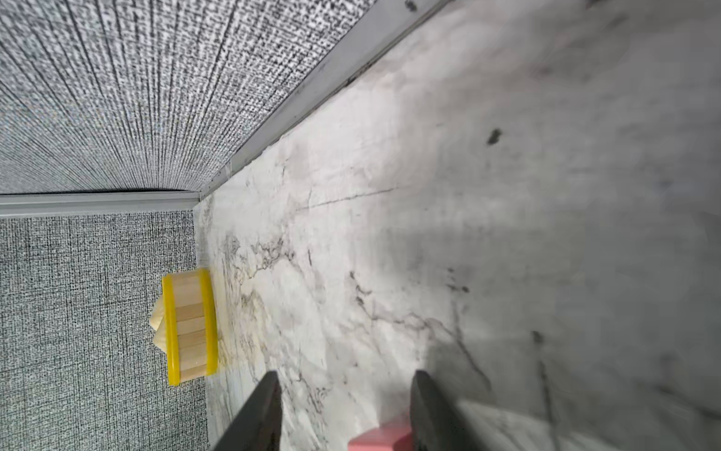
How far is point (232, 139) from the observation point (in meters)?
0.322

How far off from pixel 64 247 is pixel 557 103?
2.728 feet

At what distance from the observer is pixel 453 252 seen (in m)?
0.085

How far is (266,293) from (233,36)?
0.161 m

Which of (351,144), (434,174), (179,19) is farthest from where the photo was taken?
(179,19)

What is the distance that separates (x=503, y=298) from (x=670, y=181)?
0.036 m

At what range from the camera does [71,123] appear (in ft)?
0.890

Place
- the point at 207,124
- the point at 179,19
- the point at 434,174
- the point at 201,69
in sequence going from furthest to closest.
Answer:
the point at 207,124 → the point at 201,69 → the point at 179,19 → the point at 434,174

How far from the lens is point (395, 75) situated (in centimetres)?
9.8

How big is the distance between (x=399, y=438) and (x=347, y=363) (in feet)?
0.156

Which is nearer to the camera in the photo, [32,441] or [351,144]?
[351,144]

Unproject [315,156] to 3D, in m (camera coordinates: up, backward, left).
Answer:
(0.032, -0.151, 0.023)

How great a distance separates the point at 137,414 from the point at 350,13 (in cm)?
84.8

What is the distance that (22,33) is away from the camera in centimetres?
15.0

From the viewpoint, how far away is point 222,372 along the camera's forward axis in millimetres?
445

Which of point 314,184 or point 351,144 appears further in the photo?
point 314,184

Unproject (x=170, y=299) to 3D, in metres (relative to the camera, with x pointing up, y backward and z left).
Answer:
(-0.101, -0.451, 0.278)

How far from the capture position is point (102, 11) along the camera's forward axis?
138mm

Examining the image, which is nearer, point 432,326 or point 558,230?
point 558,230

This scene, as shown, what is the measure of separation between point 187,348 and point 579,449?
0.496 m

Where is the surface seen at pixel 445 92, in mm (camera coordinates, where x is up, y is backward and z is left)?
(33, -83, -22)

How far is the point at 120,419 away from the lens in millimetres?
649

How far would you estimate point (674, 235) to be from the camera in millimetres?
50
